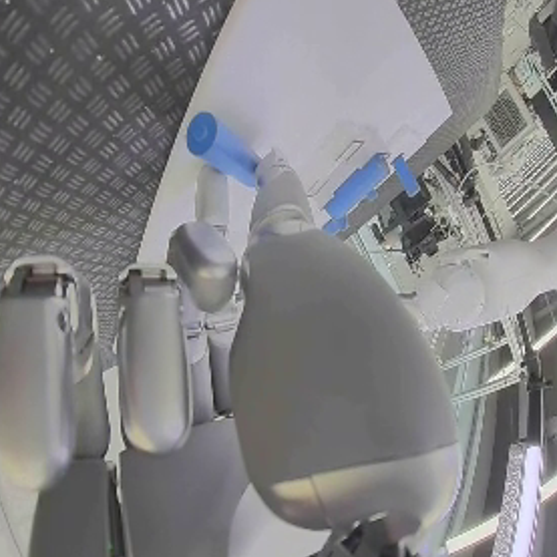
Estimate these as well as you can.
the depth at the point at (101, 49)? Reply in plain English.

From where the picture was taken, the point at (101, 49) is about 5.3 cm away.

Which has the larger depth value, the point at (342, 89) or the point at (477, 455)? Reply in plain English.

In terms of distance to the camera, between the point at (342, 89) and the point at (477, 455) the larger belongs to the point at (477, 455).

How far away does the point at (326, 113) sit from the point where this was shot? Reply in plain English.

The range from the camera to the point at (326, 113) is 14.3 cm.

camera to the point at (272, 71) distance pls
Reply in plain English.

In this image, the depth of the point at (272, 71) is roughly 9.6 cm.

